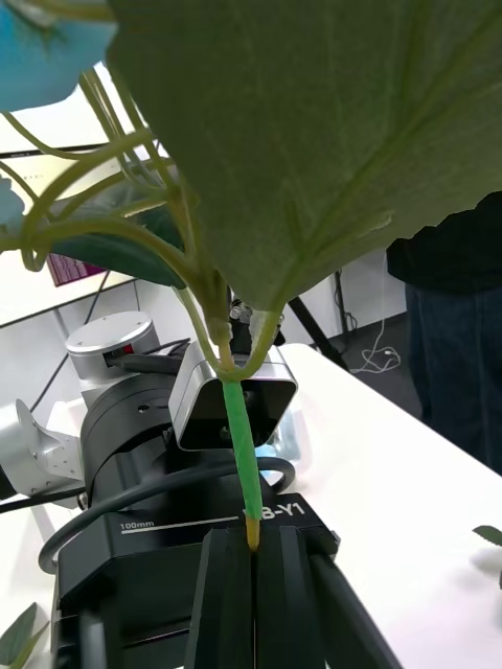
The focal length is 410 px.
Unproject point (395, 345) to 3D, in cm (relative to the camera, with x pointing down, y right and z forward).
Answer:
(5.4, 85.9, 234.8)

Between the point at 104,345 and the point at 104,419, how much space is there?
0.064 m

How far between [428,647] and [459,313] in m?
0.694

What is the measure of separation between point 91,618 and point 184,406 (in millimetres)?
82

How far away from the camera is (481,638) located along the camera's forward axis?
36.1 cm

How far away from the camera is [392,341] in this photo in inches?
94.13

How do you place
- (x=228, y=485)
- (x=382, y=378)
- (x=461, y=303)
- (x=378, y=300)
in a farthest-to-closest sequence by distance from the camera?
(x=378, y=300)
(x=382, y=378)
(x=461, y=303)
(x=228, y=485)

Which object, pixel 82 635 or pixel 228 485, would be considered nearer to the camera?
pixel 82 635

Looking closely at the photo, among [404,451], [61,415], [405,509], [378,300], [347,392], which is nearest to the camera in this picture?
[405,509]

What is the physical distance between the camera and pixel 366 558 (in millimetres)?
452

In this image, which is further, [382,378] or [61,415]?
[382,378]

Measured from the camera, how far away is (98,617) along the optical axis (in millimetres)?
145

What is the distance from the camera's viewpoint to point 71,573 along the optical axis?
0.477ft

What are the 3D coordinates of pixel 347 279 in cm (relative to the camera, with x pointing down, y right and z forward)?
(-32.9, 59.5, 239.5)

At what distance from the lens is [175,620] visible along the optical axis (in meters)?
0.165

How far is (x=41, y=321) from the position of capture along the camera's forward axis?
1901 mm

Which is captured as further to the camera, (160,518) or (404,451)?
(404,451)

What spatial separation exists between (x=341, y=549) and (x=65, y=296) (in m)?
1.573

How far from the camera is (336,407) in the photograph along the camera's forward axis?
730 mm

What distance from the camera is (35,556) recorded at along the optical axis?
556 millimetres

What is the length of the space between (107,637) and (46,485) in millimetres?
167

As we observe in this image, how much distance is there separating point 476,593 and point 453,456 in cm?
19.7

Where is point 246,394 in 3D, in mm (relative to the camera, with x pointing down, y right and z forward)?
(22, 0, 153)
